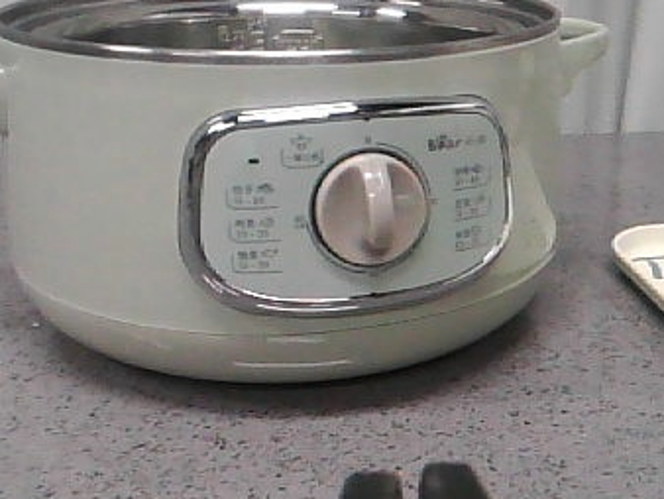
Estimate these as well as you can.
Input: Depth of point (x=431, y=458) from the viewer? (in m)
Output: Roughly 0.340 metres.
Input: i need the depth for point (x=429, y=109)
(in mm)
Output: Roughly 336 millimetres.
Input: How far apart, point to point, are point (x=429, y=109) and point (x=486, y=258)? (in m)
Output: Roughly 0.062 metres.
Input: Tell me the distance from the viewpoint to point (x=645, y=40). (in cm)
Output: Roughly 76.3 centimetres.
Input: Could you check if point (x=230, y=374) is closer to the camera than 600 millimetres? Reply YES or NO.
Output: YES.
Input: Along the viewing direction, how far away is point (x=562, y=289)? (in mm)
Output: Roughly 479 millimetres.
